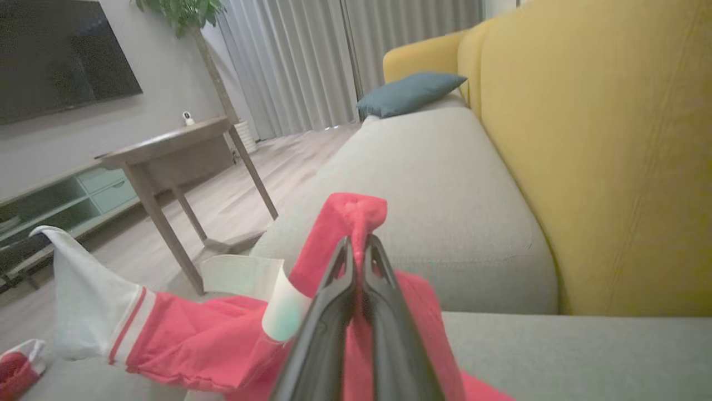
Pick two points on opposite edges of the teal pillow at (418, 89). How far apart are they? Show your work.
Physical size ≈ 54.7 cm
Opposite edges: (361, 112), (458, 75)
Size in pixels = sqrt((458 - 361)^2 + (112 - 75)^2) = 104 px
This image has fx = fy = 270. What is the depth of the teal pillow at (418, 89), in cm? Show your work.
Distance = focal length * physical size / size in pixels = 270 * 54.7 / 104 = 142.0 cm
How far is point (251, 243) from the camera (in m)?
1.293
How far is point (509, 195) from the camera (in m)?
0.519
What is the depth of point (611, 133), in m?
0.274
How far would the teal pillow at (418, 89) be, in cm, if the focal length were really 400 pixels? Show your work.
Distance = focal length * physical size / size in pixels = 400 * 54.7 / 104 = 210.4 cm
